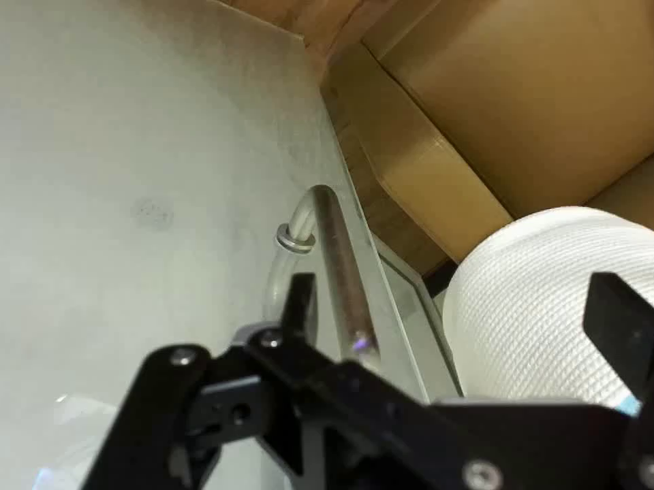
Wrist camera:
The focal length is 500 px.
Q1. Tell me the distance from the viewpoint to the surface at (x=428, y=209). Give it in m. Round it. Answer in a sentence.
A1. From where the picture was taken, the surface at (x=428, y=209) is about 0.71 meters away.

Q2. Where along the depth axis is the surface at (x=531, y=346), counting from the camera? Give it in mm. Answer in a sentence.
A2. From the lens, the surface at (x=531, y=346) is about 528 millimeters away.

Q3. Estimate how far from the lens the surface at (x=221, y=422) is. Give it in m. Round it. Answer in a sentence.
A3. The camera is separated from the surface at (x=221, y=422) by 0.11 meters.

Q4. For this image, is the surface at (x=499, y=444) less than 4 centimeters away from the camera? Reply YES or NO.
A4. NO

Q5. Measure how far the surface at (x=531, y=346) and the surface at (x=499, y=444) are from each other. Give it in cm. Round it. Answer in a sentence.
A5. The estimated distance from the surface at (x=499, y=444) to the surface at (x=531, y=346) is 49 centimeters.

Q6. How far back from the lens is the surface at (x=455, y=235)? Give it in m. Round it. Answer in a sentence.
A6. The range from the camera to the surface at (x=455, y=235) is 0.73 meters.

